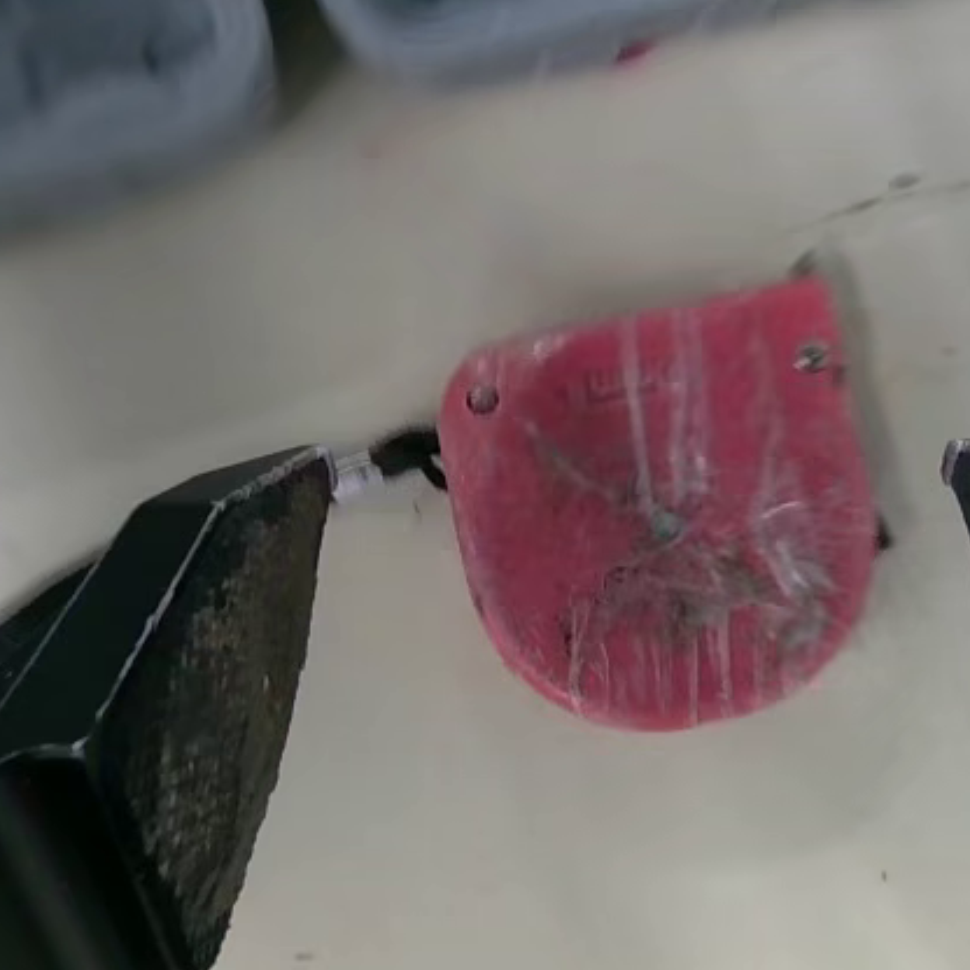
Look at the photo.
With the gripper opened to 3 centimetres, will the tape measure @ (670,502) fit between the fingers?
No
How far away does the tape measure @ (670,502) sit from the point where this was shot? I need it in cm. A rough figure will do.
Around 11 centimetres
